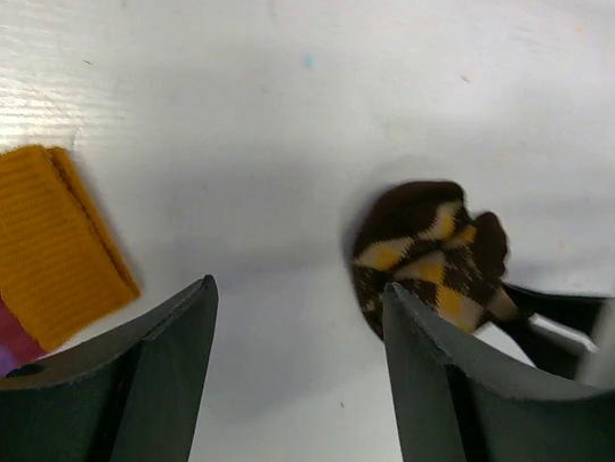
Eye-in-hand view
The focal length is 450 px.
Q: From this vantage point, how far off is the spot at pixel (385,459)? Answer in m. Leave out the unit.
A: 0.281
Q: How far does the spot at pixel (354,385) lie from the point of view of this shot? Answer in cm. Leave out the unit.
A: 26.3
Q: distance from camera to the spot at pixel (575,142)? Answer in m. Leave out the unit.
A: 0.320
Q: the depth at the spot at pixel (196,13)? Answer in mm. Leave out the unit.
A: 201
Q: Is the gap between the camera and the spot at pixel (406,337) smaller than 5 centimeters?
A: no
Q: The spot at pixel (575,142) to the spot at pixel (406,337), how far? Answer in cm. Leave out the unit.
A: 28.5
